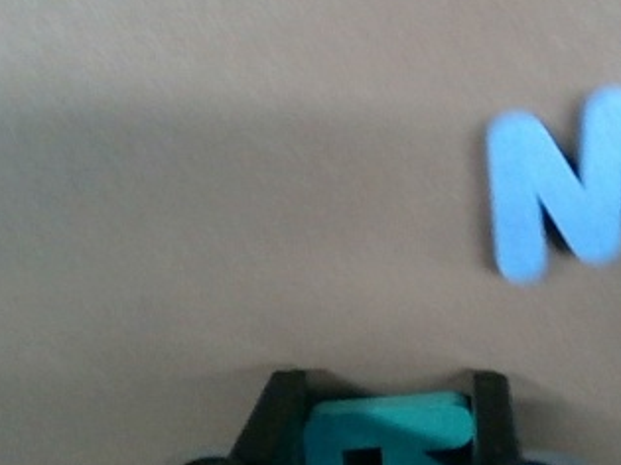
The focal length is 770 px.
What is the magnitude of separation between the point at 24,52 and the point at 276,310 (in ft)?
0.244

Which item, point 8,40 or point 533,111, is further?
point 8,40

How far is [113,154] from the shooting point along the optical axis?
0.541ft

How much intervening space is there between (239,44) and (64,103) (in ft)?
0.128

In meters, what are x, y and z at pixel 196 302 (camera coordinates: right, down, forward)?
(-0.023, 0.014, 0.166)

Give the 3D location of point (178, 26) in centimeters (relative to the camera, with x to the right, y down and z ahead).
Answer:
(-2.6, -4.2, 15.7)

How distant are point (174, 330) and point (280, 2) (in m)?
0.071

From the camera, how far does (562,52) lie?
14.1 cm

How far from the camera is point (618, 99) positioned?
5.24 inches

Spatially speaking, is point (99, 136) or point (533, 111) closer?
point (533, 111)

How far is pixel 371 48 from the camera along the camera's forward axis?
150 millimetres

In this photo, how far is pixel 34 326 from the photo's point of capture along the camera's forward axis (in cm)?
17.5

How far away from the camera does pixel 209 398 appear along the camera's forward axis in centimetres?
16.9

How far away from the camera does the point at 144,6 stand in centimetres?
15.8

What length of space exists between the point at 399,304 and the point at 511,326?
23mm

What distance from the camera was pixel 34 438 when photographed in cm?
17.9

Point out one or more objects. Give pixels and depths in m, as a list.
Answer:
- blue letter [582, 190]: 0.137 m
